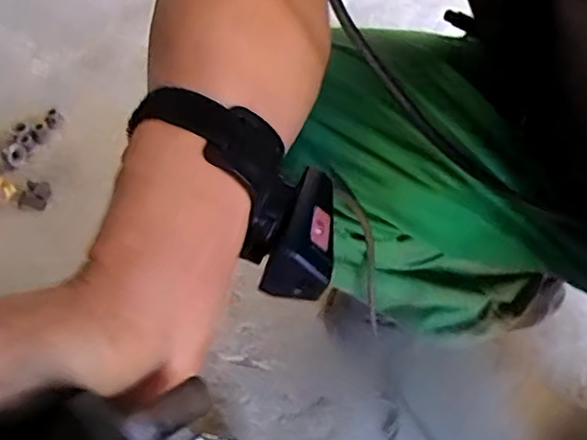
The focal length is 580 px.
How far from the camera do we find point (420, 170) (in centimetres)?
37.7

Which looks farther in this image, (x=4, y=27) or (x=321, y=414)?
(x=4, y=27)

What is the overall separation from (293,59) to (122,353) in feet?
0.532

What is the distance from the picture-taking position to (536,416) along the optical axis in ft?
1.905

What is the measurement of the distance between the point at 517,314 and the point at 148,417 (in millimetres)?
450

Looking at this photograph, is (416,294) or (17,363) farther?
(416,294)

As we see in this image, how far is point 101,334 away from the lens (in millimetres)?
185

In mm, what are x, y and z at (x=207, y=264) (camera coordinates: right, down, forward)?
(-34, 18, 226)

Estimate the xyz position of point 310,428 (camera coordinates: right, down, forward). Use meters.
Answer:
(0.016, 0.205, 0.560)

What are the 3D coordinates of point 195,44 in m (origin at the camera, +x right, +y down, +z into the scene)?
(-0.044, -0.079, 0.263)

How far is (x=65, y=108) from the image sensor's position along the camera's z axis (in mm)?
818

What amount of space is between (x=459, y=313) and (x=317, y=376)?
0.162 m

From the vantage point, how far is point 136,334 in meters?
0.195

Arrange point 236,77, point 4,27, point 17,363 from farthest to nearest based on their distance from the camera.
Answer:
1. point 4,27
2. point 236,77
3. point 17,363

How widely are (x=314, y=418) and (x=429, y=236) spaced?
24.8 cm

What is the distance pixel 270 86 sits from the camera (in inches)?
10.65

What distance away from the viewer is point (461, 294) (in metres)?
0.533

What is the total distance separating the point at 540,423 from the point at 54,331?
53.8 centimetres

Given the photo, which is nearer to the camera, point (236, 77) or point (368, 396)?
point (236, 77)

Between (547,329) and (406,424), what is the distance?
0.198m

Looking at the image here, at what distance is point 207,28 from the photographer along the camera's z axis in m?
0.266

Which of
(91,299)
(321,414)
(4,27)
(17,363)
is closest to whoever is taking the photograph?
(17,363)

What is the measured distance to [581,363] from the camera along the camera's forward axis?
2.017 ft
